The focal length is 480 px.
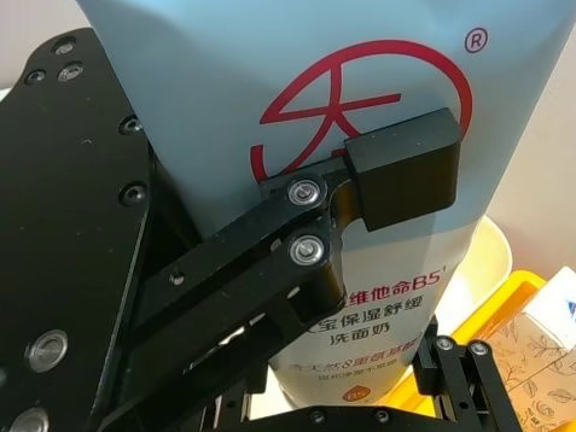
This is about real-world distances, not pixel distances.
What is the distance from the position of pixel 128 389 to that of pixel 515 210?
362 mm

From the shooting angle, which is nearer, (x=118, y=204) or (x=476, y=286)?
(x=118, y=204)

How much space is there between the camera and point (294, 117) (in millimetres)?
72

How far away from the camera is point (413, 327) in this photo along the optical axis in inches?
5.02

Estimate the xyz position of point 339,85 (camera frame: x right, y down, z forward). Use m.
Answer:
(0.008, -0.020, 0.071)

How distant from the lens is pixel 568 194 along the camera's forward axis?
32.7 cm

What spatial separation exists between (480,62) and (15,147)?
3.26 inches

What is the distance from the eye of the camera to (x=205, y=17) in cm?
6.1

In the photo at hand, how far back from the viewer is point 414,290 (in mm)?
114

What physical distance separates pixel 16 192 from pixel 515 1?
85mm

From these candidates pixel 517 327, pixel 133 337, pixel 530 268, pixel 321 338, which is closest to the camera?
pixel 133 337

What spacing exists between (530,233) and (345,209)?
0.34 metres

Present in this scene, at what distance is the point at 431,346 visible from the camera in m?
0.15

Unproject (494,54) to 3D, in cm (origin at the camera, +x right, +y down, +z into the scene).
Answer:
(3.3, -2.6, 7.3)

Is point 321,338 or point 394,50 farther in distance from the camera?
point 321,338

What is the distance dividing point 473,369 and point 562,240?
254mm

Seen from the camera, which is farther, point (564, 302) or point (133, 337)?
point (564, 302)

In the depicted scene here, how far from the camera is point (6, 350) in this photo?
66 mm

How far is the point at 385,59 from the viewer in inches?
2.74

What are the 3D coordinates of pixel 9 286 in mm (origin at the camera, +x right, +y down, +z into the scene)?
(-41, 10, 71)

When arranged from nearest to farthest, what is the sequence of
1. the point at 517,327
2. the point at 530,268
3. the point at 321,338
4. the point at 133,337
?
the point at 133,337 → the point at 321,338 → the point at 517,327 → the point at 530,268

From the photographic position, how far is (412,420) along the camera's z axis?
0.387 ft
